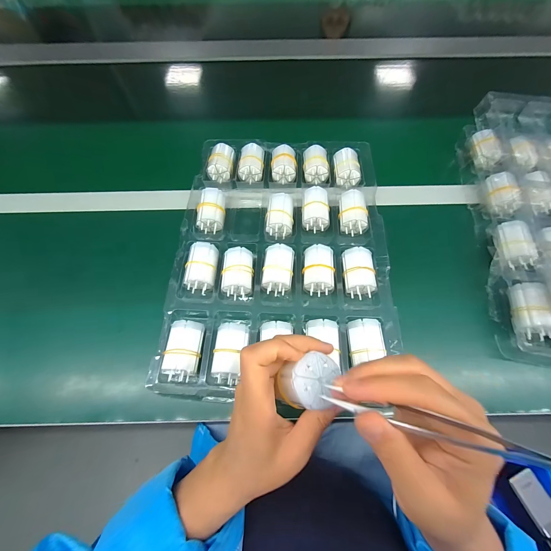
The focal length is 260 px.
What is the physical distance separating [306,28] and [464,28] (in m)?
0.68

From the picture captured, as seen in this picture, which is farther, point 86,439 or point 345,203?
point 86,439

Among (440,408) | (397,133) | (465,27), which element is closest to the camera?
(440,408)

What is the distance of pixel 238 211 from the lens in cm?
40.5

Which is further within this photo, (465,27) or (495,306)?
(465,27)

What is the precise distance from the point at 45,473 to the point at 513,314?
3.877ft

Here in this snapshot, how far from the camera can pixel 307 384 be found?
0.18m

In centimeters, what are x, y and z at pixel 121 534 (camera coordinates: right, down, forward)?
(-11.7, 19.7, 19.8)

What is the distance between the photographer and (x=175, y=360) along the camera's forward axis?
28.3cm

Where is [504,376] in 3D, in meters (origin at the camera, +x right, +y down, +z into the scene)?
(0.265, 0.117, 0.301)

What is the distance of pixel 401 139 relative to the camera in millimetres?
1613

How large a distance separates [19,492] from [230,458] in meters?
0.98

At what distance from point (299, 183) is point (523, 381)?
1.246 ft

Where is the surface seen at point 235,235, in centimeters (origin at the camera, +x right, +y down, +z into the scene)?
(-5.8, -5.8, 37.8)

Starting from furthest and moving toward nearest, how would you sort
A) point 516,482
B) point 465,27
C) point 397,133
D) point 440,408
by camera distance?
1. point 397,133
2. point 465,27
3. point 516,482
4. point 440,408

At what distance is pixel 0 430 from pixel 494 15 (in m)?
1.93

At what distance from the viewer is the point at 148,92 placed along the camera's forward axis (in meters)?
1.16

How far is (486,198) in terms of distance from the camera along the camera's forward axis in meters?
0.39

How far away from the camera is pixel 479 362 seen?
1.006 feet

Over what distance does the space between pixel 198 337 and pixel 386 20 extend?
161.4cm

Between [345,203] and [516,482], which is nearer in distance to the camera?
[345,203]

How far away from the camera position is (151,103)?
3.884 ft

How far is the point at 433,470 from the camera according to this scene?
144mm
